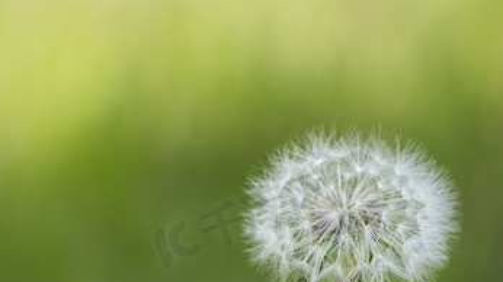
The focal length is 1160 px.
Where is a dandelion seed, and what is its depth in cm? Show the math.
Location: (351, 214)
Endpoints: (247, 212), (454, 217)
Size in pixels = √((454 - 247)² + (217 - 212)²) = 207 px
Actual size ≈ 4.4 cm
Distance = focal length · actual size / size in pixels = 1160 · 4.4 / 207 = 24.7 cm
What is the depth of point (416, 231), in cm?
24.6
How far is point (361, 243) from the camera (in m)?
0.23
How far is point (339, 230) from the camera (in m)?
0.24
